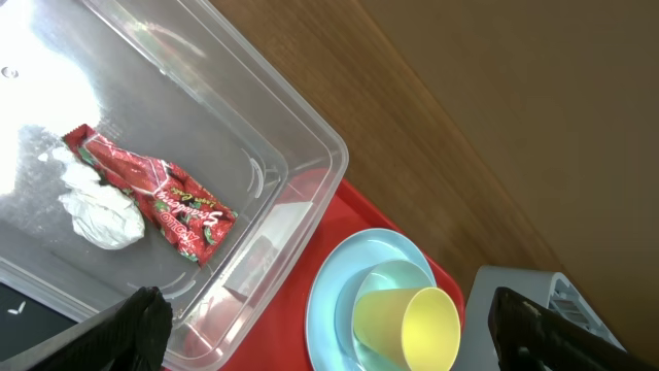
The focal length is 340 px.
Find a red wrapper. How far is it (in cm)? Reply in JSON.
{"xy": [193, 220], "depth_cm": 27.4}
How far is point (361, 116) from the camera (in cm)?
42.2
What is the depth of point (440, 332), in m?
0.309
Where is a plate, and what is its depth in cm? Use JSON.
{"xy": [374, 246], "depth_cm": 38.3}
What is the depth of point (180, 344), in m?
0.250
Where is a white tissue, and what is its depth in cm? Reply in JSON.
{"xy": [108, 222], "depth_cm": 22.4}
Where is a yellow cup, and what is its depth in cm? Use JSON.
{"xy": [406, 317], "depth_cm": 27.6}
